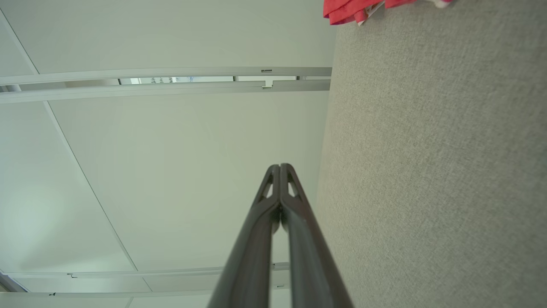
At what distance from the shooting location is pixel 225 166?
0.85 metres

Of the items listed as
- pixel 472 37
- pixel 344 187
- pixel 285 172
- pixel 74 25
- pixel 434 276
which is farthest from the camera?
pixel 74 25

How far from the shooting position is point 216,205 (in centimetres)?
94.1

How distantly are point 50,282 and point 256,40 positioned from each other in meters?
1.72

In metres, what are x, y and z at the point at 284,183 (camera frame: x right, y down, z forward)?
(0.005, 0.013, 0.091)

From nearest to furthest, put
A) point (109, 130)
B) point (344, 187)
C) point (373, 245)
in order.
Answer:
point (373, 245) < point (344, 187) < point (109, 130)

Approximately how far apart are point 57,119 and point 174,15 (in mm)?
542

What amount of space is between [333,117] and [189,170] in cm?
65.5

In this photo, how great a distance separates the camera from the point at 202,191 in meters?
0.90

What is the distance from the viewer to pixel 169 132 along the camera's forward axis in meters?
0.75

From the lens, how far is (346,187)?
12.63 inches

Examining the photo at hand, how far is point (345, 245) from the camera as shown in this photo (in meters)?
0.34

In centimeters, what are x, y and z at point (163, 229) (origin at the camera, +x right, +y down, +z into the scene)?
(-51.6, 36.0, 98.3)

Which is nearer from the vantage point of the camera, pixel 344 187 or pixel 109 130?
pixel 344 187

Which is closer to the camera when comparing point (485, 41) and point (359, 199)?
point (485, 41)

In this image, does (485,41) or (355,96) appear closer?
(485,41)

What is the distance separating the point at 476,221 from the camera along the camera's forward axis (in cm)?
12.9

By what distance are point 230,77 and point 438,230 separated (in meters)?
0.67

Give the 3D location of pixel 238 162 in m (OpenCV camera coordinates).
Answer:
(-0.136, 0.041, 0.845)

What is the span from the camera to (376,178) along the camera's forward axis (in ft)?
0.78

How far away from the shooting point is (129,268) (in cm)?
109.7

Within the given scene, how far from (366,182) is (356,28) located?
205 mm

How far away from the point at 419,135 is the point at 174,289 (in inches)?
59.14
